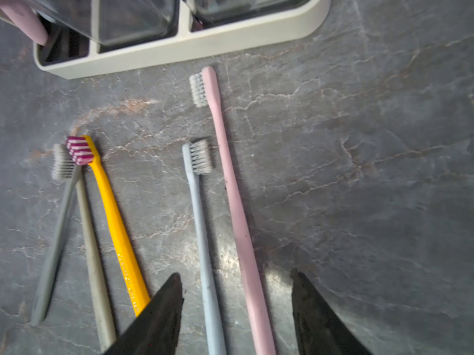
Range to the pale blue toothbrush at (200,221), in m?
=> 0.132 m
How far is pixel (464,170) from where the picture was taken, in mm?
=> 89 mm
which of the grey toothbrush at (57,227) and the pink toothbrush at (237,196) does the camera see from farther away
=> the grey toothbrush
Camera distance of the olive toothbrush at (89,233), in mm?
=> 172 mm
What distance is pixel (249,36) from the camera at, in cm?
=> 11.0 cm
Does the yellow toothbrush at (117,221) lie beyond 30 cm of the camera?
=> no
